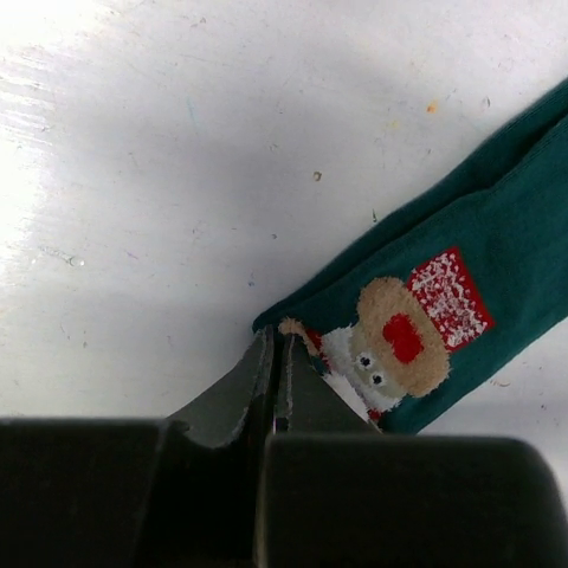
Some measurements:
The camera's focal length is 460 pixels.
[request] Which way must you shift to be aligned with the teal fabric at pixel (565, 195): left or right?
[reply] Right
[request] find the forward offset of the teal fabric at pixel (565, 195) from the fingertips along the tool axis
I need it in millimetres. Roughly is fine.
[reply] About 52 mm
